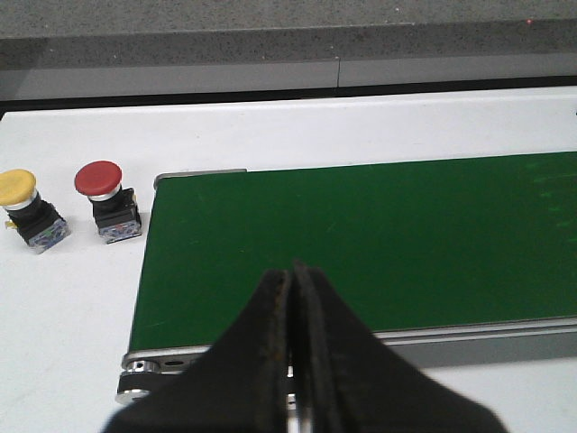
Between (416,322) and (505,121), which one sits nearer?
(416,322)

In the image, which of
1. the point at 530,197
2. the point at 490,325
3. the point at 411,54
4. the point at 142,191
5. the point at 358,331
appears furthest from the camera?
the point at 411,54

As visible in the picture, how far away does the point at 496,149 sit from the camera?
1.605 ft

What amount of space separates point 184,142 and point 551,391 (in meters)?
0.415

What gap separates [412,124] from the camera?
518 millimetres

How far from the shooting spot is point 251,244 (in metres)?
0.334

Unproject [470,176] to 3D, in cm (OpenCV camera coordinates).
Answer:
(15.1, -1.7, 37.2)

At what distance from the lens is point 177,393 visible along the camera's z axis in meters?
0.063

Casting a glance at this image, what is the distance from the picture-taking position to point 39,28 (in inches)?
19.11

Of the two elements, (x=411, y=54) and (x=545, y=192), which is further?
(x=411, y=54)

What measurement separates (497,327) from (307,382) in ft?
0.800

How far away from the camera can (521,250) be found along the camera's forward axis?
0.323m

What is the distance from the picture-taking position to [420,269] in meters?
0.315

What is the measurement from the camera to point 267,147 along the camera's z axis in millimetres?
499

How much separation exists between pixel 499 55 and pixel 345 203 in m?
0.312

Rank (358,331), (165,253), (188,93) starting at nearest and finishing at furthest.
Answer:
1. (358,331)
2. (165,253)
3. (188,93)

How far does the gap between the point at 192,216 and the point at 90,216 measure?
0.149 metres

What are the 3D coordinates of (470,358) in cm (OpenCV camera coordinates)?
(13.4, 12.0, 32.9)

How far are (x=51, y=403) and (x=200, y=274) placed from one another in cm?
14.6

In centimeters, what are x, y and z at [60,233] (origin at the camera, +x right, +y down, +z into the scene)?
(-21.4, 3.4, 41.8)

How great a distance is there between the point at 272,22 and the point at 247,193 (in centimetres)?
22.4

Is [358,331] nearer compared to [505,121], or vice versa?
[358,331]

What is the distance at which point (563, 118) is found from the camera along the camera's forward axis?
51.9 cm
